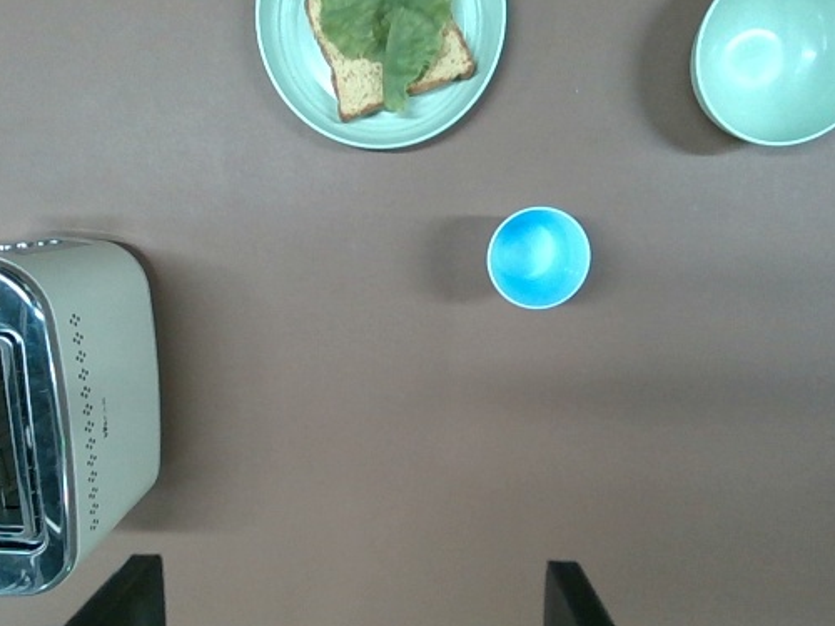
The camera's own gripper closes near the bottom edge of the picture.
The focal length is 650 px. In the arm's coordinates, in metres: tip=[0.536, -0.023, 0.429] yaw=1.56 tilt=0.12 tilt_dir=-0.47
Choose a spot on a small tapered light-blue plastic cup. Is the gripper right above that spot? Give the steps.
Small tapered light-blue plastic cup: at (536, 251)
Going straight down, the gripper lands at: (409, 327)
Gap right in the image ≈ 0.112 m
Gap up in the image ≈ 0.067 m
Image right, in the arm's axes = (cos(yaw), sin(yaw)) = (cos(1.56), sin(1.56)) = (0.011, 1.000)
Image up, in the arm's axes = (-sin(yaw), cos(yaw)) = (-1.000, 0.011)
Move = gap right × image right + gap up × image up = 0.112 × (0.011, 1.000) + 0.067 × (-1.000, 0.011) = (-0.066, 0.113) m
Goal = tip + move = (0.536, -0.023) + (-0.066, 0.113) = (0.470, 0.090) m
Distance to move = √((-0.066)² + 0.113²) = 0.131 m
Lined up (within 0.02 m)? 0.131 ≥ 0.02, so no
